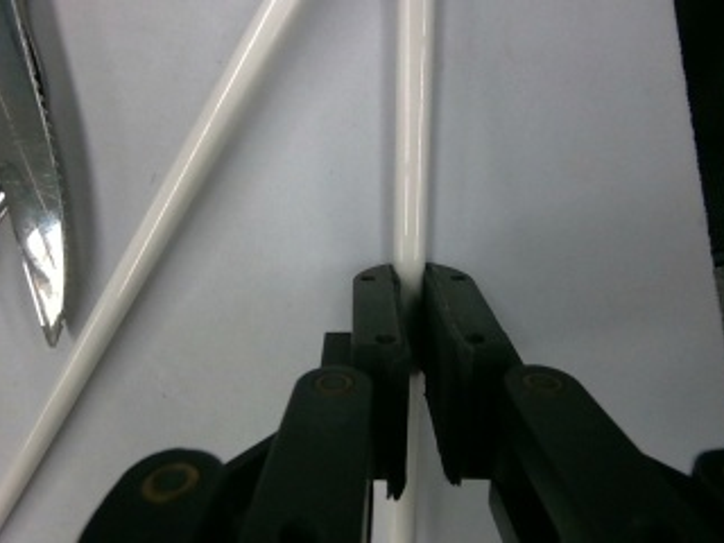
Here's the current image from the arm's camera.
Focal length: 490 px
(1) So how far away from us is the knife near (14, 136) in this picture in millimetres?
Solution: 99
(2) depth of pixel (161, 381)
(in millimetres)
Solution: 116
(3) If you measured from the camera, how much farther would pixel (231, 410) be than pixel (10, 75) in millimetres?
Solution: 20
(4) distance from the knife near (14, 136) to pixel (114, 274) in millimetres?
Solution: 33
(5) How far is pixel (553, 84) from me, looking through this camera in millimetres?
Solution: 98
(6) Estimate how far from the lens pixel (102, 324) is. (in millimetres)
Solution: 113
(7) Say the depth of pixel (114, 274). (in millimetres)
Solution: 111
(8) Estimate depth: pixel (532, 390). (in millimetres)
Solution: 65
